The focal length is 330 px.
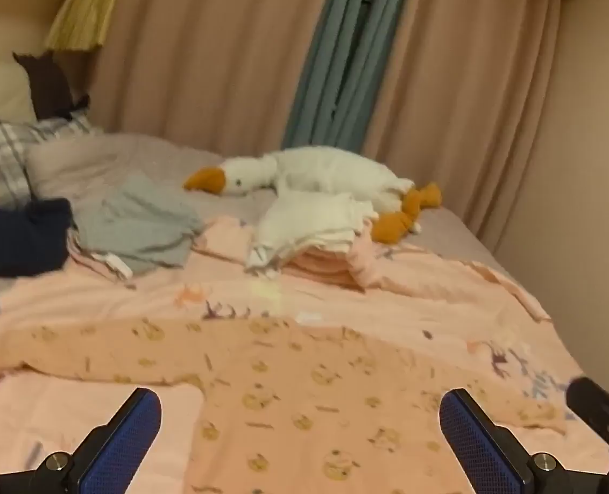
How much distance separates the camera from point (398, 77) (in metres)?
1.34

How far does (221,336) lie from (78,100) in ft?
4.45

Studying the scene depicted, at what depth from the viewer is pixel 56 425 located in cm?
26.0

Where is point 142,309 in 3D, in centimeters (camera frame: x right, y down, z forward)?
(-27.0, 9.8, 50.1)

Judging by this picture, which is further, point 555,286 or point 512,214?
point 512,214

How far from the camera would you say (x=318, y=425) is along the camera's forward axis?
0.38 meters

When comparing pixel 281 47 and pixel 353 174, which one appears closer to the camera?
pixel 353 174

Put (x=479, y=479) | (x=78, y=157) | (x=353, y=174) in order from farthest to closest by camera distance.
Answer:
(x=353, y=174)
(x=78, y=157)
(x=479, y=479)

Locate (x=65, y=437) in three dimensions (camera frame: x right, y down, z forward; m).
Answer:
(-0.269, 0.199, 0.253)

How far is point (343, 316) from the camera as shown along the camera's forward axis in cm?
63.6

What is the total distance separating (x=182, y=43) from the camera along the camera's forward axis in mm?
1241

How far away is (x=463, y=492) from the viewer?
299 millimetres

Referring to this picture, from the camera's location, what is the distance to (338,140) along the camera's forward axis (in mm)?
1437

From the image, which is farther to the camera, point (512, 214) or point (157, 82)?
point (512, 214)

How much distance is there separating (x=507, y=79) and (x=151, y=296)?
5.873 feet

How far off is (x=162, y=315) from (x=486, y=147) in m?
1.64

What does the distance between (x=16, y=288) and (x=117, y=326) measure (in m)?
0.24

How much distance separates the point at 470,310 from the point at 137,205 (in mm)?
856

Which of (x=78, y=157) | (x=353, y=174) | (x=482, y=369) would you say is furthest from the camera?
(x=353, y=174)

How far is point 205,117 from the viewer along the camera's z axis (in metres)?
1.40

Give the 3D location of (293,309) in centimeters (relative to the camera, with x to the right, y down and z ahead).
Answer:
(-2.1, 11.8, 62.2)

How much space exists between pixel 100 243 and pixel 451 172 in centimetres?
153.5

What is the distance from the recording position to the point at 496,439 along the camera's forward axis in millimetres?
68
